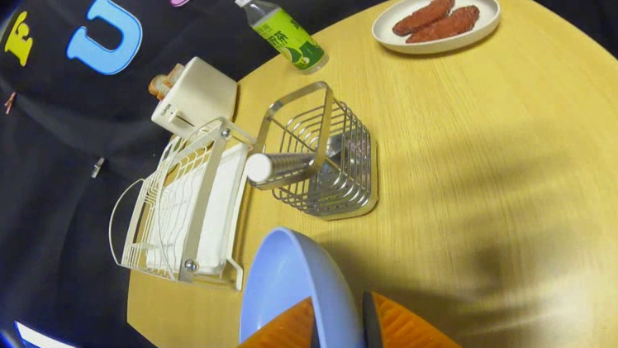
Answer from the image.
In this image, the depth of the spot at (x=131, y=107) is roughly seventy-eight centimetres.
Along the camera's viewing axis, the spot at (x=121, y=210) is ninety-five centimetres out.
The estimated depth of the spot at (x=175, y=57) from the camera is sixty-four centimetres.
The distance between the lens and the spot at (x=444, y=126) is twenty-two centimetres.
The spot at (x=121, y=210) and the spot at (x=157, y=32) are eighty-one centimetres apart.
